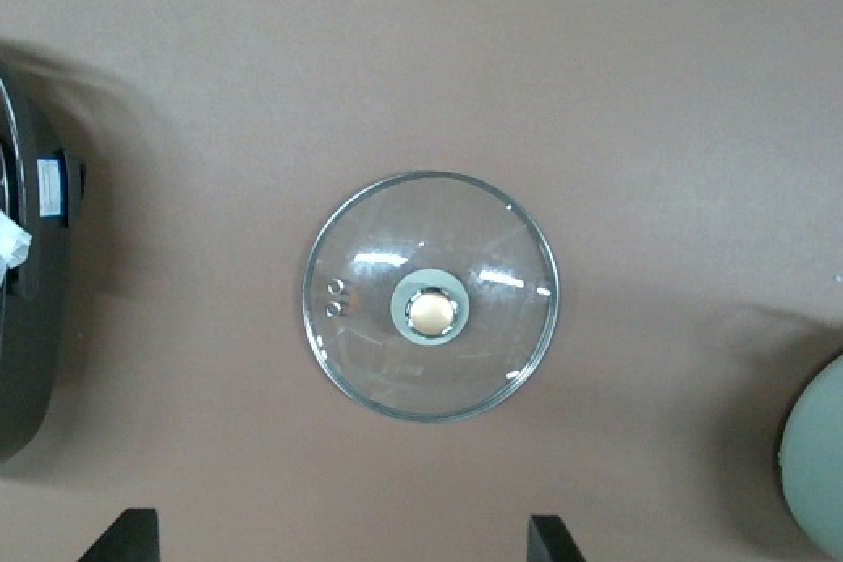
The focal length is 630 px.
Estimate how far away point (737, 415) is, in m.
0.619
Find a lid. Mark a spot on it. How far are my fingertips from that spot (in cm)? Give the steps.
Where the fingertips would meet: at (344, 548), depth ≈ 16.4 cm
Lid: at (492, 345), depth ≈ 60.7 cm
Forward = object depth − fingertip depth = 60.7 − 16.4 = 44.3 cm
Right of the fingertips ≈ 11.6 cm
Down from the fingertips ≈ -2.9 cm
Total distance = √(forward² + right² + down²) = √(44.3² + 11.6² + (-2.9)²) = 45.9 cm
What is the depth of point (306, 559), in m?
0.652
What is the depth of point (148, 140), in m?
0.570
